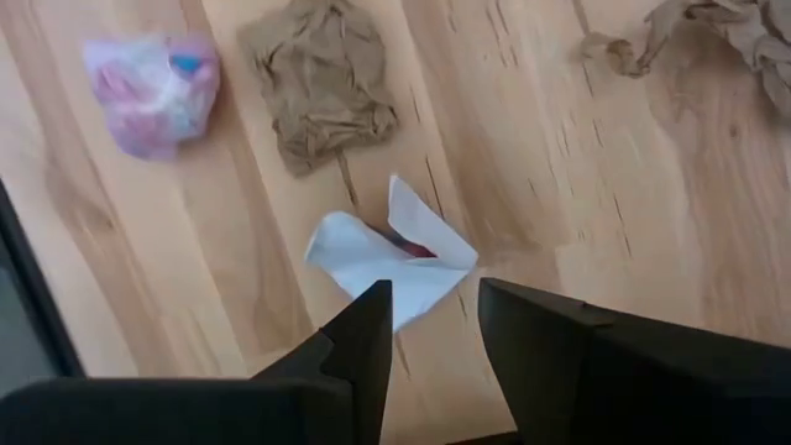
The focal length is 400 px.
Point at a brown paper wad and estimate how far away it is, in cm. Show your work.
Location: (319, 76)
Endpoints: (264, 100), (384, 57)
Apparent size = sqrt((384 - 264)^2 + (100 - 57)^2) = 127 px
True size: about 5.9 cm
Distance = focal length * true size / apparent size = 400 * 5.9 / 127 = 18.6 cm
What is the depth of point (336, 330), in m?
0.07
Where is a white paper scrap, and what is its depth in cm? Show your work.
Location: (389, 252)
Endpoints: (345, 211), (438, 301)
Apparent size = sqrt((438 - 345)^2 + (301 - 211)^2) = 129 px
True size: about 6.2 cm
Distance = focal length * true size / apparent size = 400 * 6.2 / 129 = 19.2 cm
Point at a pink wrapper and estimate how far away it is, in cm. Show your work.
Location: (151, 74)
Endpoints: (148, 35), (161, 158)
Apparent size = sqrt((161 - 148)^2 + (158 - 35)^2) = 124 px
True size: about 5.3 cm
Distance = focal length * true size / apparent size = 400 * 5.3 / 124 = 17.1 cm
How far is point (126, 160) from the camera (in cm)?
20.2
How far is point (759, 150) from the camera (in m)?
0.17
